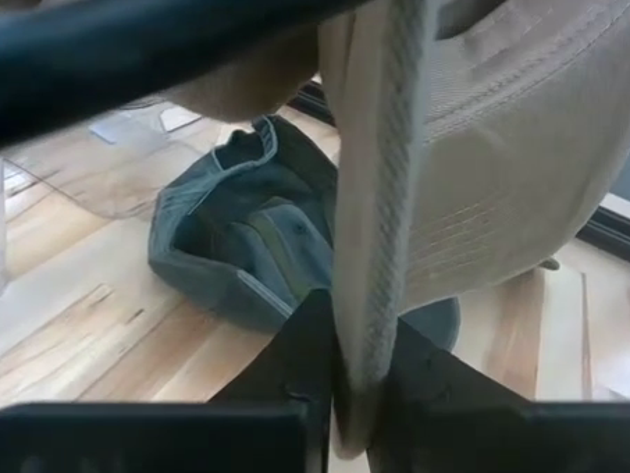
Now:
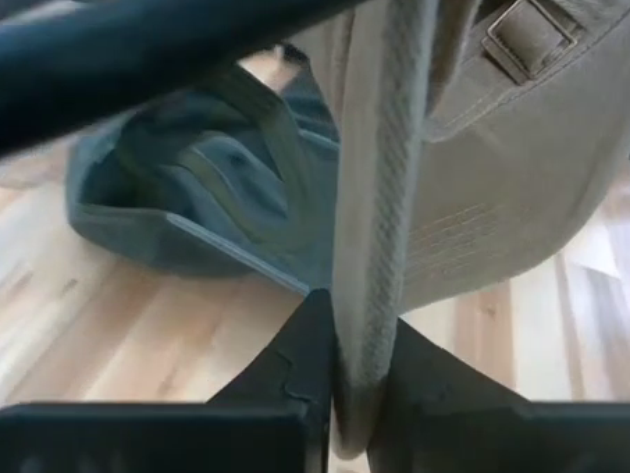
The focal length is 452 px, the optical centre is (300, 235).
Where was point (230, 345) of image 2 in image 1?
hidden
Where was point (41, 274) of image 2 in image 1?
[114, 298]
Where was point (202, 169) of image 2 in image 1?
[267, 230]
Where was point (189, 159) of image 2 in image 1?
[258, 221]
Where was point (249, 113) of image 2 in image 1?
[314, 186]
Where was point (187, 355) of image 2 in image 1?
hidden
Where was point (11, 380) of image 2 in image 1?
[77, 388]
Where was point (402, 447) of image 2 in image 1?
on the gripper
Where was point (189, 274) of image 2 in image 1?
[241, 324]
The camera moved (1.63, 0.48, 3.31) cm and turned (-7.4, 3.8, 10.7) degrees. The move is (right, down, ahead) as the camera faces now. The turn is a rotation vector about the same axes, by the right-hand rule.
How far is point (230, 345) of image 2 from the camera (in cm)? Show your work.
Match in image 1: hidden, so can't triangulate
Depth ≈ 26.0 cm
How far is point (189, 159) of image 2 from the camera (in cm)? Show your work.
Match in image 1: (258, 221)
Lens distortion: small
Without the rotation = (258, 221) rotated by (7.4, -3.8, -10.7) degrees = (220, 173)
Disparity in x = 220 - 189 = 31 px
Pixels from centre = 220 - 300 = -80 px
Depth = (focal length × move right - pixels from centre × move ahead) / disparity = (452 × 1.63 - (-80) × 3.31) / 31 = (736.76 - (-264.8)) / 31 = 1001.56 / 31 = 32.3 cm
